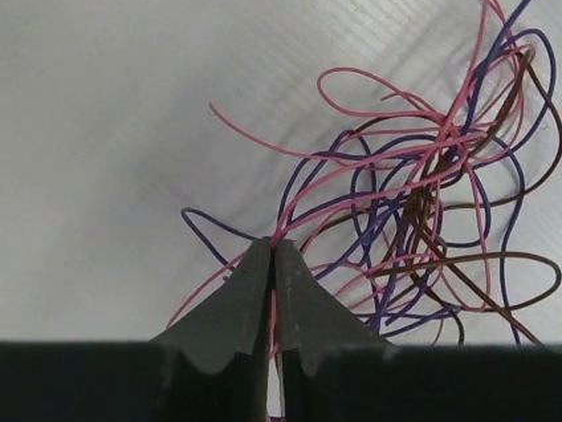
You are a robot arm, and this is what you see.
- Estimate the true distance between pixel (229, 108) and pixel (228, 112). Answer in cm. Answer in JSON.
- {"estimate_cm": 0.2}
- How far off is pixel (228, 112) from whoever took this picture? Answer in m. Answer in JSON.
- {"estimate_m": 0.210}
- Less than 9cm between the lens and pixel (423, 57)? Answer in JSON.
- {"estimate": false}
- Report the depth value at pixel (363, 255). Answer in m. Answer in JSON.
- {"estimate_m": 0.229}
